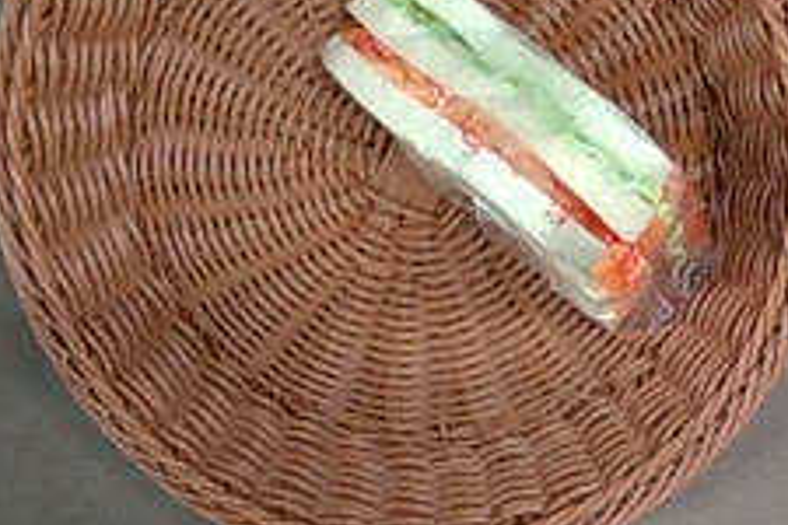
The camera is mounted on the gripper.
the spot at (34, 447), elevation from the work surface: 0 inches
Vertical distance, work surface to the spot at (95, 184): 1 inch
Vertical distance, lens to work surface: 21 inches
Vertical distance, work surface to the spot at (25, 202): 2 inches
